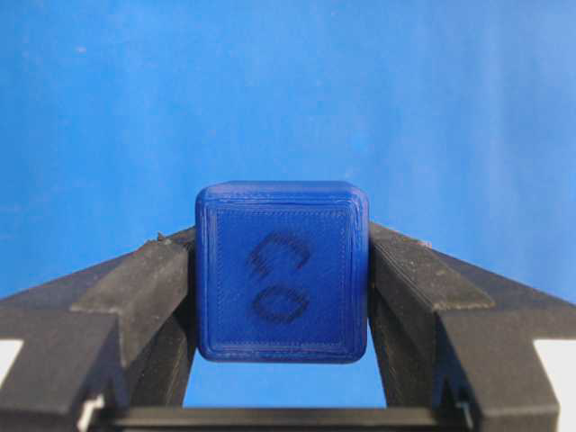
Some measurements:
[request] For my lab report, what is the width of the blue block at (282,271)? (Unit: inches)
[reply] 1.5
